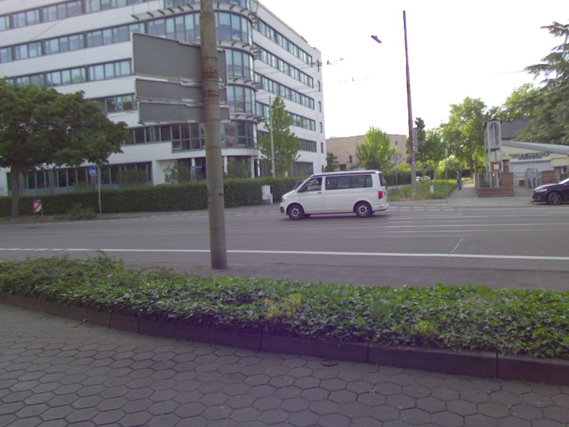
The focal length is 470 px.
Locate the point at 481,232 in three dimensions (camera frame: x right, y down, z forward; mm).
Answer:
(5480, 528, 12897)

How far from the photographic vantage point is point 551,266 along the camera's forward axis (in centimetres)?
839

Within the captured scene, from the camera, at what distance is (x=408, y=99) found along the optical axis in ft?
97.3

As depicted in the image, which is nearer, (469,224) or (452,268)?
(452,268)

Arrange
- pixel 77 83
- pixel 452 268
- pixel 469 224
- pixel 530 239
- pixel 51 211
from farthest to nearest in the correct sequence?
pixel 77 83
pixel 51 211
pixel 469 224
pixel 530 239
pixel 452 268

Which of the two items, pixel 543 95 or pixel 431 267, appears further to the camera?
pixel 543 95

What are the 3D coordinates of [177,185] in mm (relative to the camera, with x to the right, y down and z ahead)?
(-7457, -1958, 33811)

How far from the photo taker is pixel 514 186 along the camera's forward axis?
27172 mm

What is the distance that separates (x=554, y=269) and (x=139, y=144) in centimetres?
4413

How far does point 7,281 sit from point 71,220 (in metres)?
26.2

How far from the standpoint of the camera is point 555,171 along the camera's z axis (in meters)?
32.0

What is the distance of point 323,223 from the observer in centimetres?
1885

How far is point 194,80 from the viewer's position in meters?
9.29

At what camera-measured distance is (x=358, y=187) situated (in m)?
19.8

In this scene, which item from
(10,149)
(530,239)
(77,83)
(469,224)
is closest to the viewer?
(530,239)

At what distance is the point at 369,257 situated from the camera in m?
10.5

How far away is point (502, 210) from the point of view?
20440 millimetres

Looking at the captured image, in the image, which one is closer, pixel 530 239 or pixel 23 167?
pixel 530 239

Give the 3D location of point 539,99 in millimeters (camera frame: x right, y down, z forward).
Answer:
(40079, -17358, 71296)

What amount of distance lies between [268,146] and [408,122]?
15.0 meters

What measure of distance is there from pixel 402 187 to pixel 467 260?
33.5 feet

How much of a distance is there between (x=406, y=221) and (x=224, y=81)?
10.3 meters

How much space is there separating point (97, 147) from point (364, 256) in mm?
24949
